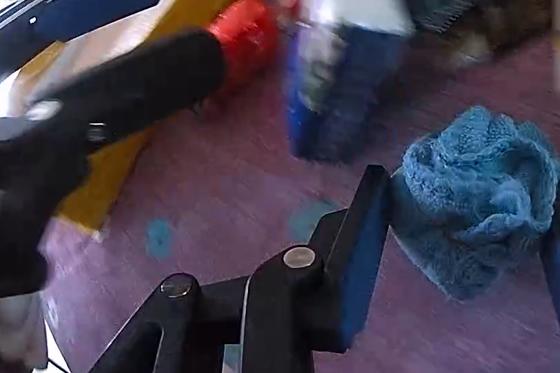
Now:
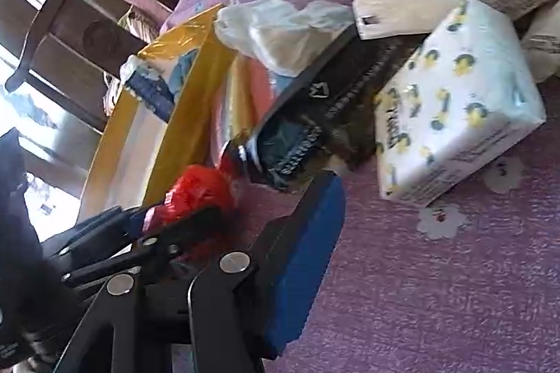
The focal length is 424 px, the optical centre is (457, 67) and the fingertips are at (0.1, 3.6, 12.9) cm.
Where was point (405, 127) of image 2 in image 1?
out of view
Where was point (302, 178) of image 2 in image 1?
[442, 43]
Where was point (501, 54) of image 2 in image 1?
out of view
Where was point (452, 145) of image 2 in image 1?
out of view
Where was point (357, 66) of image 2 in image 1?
out of view
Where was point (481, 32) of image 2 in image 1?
out of view
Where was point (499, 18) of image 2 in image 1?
out of view
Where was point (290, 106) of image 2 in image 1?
out of view
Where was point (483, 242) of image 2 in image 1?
out of view
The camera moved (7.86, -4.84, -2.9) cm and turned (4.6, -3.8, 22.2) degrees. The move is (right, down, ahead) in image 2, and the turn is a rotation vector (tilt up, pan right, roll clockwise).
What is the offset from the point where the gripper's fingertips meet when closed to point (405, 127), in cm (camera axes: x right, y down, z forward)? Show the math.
Match in image 1: out of view, so can't triangulate
Depth by eye ≈ 16.2 cm
Right of the camera = (x - centre x) * depth / focal length = (405 - 457) * 16.2 / 424 = -2.0 cm
Down from the camera = (y - centre y) * depth / focal length = (127 - 67) * 16.2 / 424 = 2.3 cm
Offset = (right, down, depth) - fingertips = (-2.0, 2.3, 16.2) - (0.1, 3.6, 12.9) = (-2.1, -1.3, 3.3) cm
Would the fingertips close on that exact spot? no
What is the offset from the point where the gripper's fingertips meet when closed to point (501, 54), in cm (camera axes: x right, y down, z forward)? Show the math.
Match in image 1: out of view, so can't triangulate
Depth by eye ≈ 14.0 cm
Right of the camera = (x - centre x) * depth / focal length = (501 - 457) * 14.0 / 424 = 1.5 cm
Down from the camera = (y - centre y) * depth / focal length = (54 - 67) * 14.0 / 424 = -0.4 cm
Offset = (right, down, depth) - fingertips = (1.5, -0.4, 14.0) - (0.1, 3.6, 12.9) = (1.4, -4.0, 1.1) cm
Would the fingertips close on that exact spot? no
